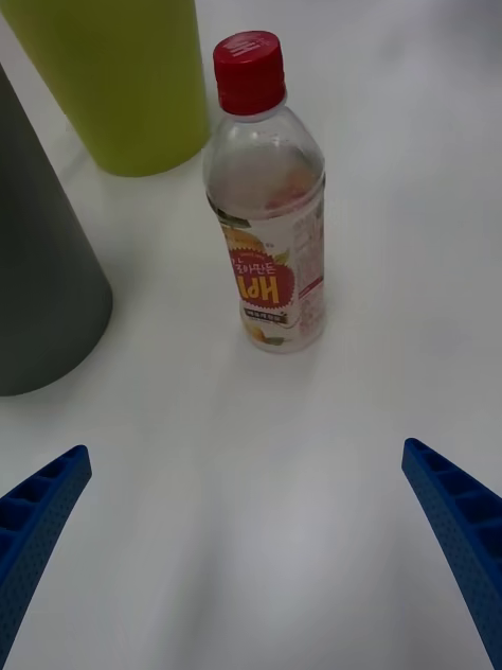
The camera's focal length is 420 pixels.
Depth check: which is nearer the camera, the bottle at [267, 213] or point [50, 609]? The bottle at [267, 213]
Compare point [321, 225] with point [325, 146]: which one is closer to the camera? Point [321, 225]
Please compute the straight-line distance between point [236, 437] and point [325, 146]. 34.2 cm
Give me the depth of point [77, 46]. 36.6 cm
Is the camera more than 20 cm away from point [236, 437]? Write 1 for yes and 0 for no. 1
